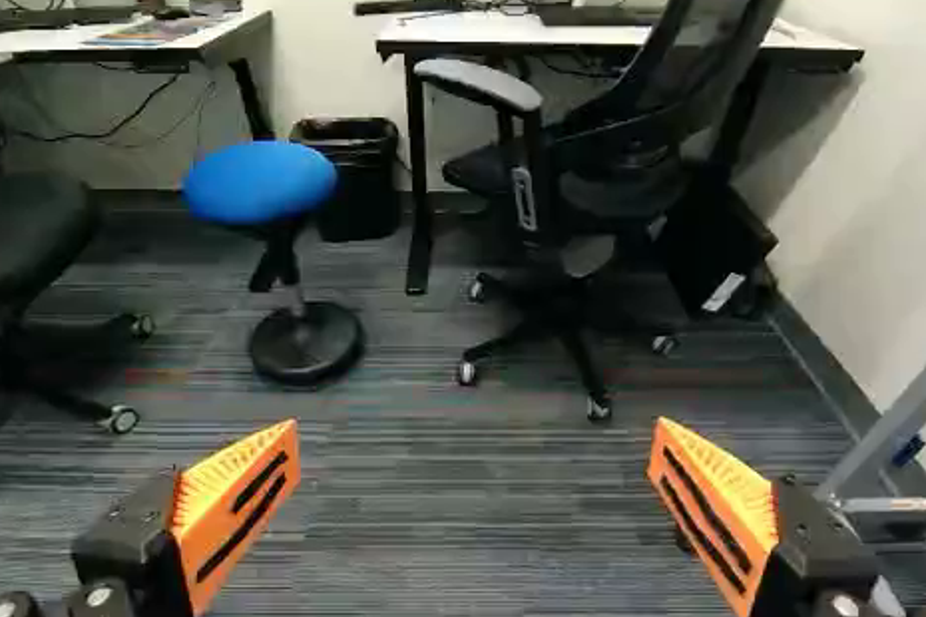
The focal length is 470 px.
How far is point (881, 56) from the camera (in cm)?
113.4
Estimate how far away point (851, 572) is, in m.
0.107
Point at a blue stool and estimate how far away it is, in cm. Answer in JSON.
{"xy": [255, 186], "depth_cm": 96.3}
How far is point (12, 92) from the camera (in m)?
1.773
